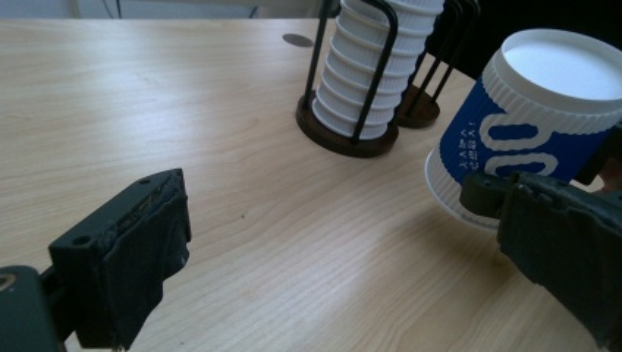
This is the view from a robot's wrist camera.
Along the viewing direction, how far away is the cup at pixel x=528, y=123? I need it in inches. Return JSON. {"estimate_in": 5.9}
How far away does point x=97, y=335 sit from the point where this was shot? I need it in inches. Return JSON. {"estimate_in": 2.4}
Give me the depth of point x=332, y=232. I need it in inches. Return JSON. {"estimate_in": 8.8}
